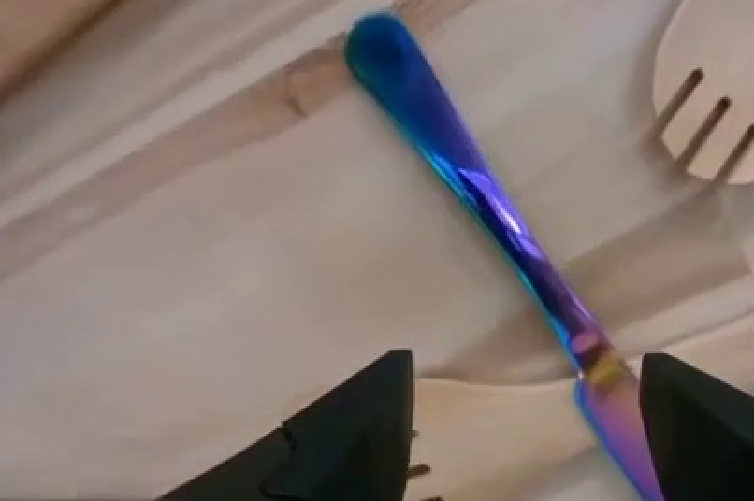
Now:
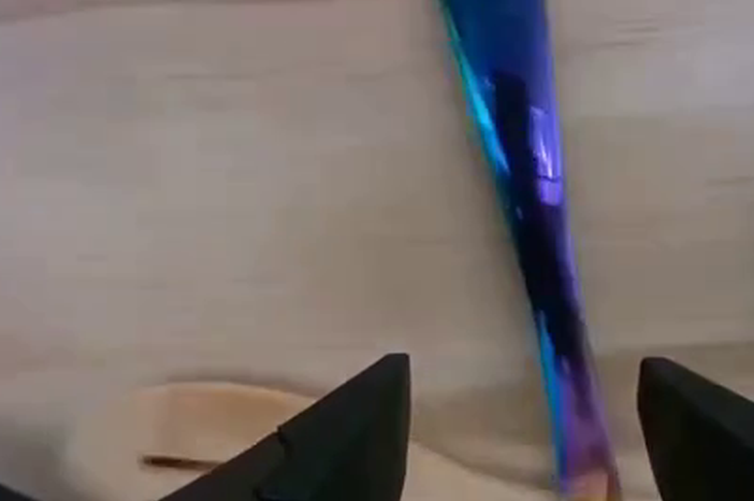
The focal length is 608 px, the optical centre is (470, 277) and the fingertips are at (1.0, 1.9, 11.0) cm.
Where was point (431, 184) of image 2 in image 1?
[408, 206]
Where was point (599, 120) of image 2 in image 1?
[496, 122]
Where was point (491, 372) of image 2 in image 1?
[494, 314]
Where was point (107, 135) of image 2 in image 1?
[195, 260]
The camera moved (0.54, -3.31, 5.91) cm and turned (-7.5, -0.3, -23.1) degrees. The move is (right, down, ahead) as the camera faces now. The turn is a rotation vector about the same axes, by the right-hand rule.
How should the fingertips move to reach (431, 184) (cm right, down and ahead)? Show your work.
Match in image 1: (408, 206)
Lens distortion: small
With the camera's turn undone = (408, 206) rotated by (7.5, 0.3, 23.1) degrees = (459, 107)
Parallax in y = 107 - 184 = -77 px
Pixels from centre = 107 - 277 = -170 px
Depth = (focal length * move down - pixels from centre * move ahead) / parallax = (608 * (-3.31) - (-170) * 5.91) / (-77) = (-2012.48 - (-1004.7)) / (-77) = -1007.78 / (-77) = 13.1 cm
Right of the camera = (x - centre x) * depth / focal length = (431 - 470) * 13.1 / 608 = -0.8 cm
Down from the camera = (y - centre y) * depth / focal length = (184 - 277) * 13.1 / 608 = -2.0 cm
From the fingertips = (right, down, depth) - fingertips = (-0.8, -2.0, 13.1) - (1.0, 1.9, 11.0) = (-1.8, -3.9, 2.1) cm
Between the fingers? no
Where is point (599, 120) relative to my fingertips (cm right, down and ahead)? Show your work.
Match in image 1: (496, 122)
Lens distortion: small
With the camera's turn undone = (496, 122) rotated by (7.5, 0.3, 23.1) degrees = (578, 61)
Parallax in y = 61 - 120 = -59 px
Pixels from centre = 61 - 277 = -216 px
Depth = (focal length * move down - pixels from centre * move ahead) / parallax = (608 * (-3.31) - (-216) * 5.91) / (-59) = (-2012.48 - (-1276.56)) / (-59) = -735.92 / (-59) = 12.5 cm
Right of the camera = (x - centre x) * depth / focal length = (599 - 470) * 12.5 / 608 = 2.7 cm
Down from the camera = (y - centre y) * depth / focal length = (120 - 277) * 12.5 / 608 = -3.2 cm
From the fingertips = (right, down, depth) - fingertips = (2.7, -3.2, 12.5) - (1.0, 1.9, 11.0) = (1.7, -5.1, 1.5) cm
Between the fingers? no
